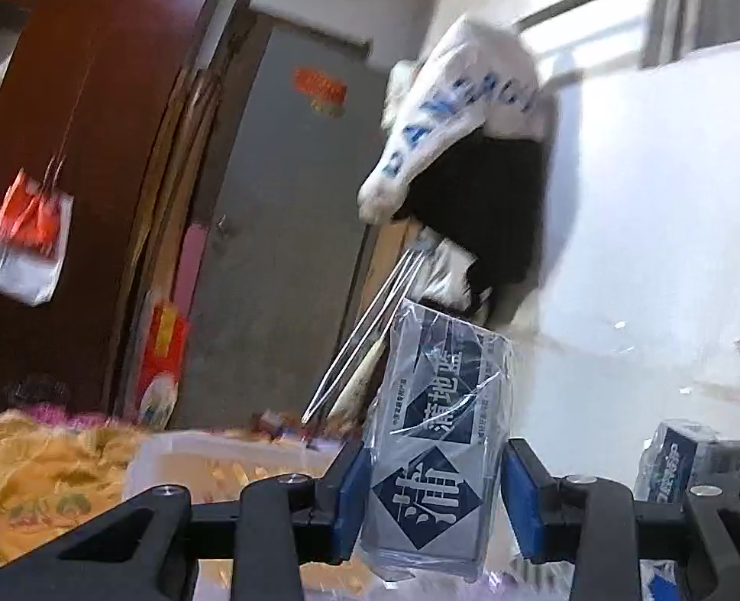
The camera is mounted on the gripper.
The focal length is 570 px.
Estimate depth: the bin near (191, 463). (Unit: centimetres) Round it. I'd estimate 36 centimetres.
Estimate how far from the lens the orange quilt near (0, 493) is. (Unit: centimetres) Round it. Maybe 81 centimetres.
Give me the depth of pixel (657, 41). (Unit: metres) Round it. Roughly 1.16 metres from the viewpoint.
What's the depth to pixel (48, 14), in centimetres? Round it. About 193 centimetres from the camera.
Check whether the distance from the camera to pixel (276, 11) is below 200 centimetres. No.
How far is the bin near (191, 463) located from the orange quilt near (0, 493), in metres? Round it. approx 0.75 metres
